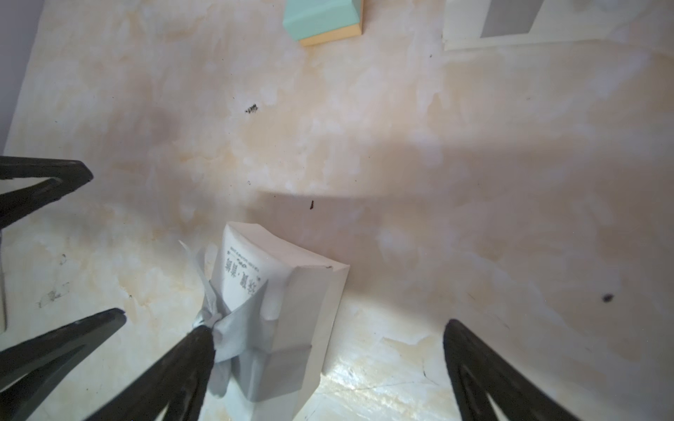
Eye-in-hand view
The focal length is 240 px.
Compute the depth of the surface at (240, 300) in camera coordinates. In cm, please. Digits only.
12

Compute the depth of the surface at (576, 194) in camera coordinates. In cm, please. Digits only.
11

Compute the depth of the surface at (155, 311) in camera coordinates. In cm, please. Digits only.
22

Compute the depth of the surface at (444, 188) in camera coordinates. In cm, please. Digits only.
14

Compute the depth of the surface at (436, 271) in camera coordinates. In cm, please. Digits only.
13

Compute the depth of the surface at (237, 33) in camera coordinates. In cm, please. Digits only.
22

